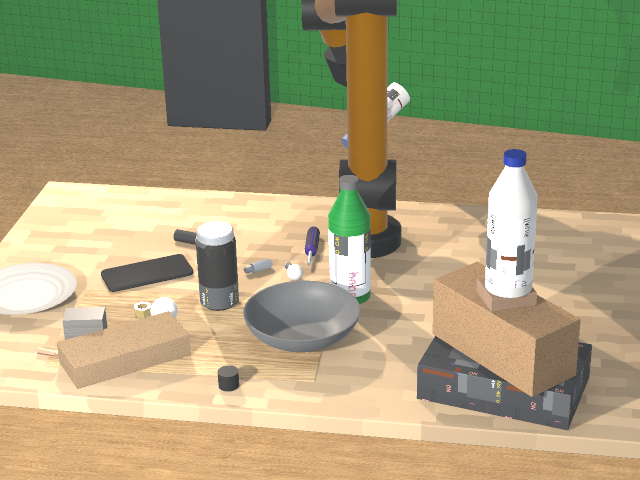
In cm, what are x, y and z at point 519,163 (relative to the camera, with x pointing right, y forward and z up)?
(26.2, 177.0, 10.0)

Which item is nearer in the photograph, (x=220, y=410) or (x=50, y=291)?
(x=220, y=410)

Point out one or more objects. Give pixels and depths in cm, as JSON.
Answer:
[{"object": "box", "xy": [508, 335], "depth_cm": 183.5}, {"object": "plug", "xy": [258, 266], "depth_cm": 226.7}]

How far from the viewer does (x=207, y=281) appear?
7.010 feet

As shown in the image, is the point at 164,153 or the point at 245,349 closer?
the point at 245,349

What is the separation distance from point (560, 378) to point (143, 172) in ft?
9.749

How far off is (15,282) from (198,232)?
0.357 m

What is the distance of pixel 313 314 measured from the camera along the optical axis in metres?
2.135

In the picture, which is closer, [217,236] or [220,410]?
[220,410]

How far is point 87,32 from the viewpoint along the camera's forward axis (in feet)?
17.385

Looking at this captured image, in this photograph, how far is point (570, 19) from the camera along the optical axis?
183.35 inches

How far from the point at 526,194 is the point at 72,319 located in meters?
0.726

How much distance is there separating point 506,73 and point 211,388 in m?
3.076

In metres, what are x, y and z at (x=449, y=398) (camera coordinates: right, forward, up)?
(0.184, 1.916, -0.225)

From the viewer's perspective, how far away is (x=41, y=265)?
227.9 cm

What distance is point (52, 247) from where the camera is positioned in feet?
7.775

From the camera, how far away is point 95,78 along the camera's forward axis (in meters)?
5.385

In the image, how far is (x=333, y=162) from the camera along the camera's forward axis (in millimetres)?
4683
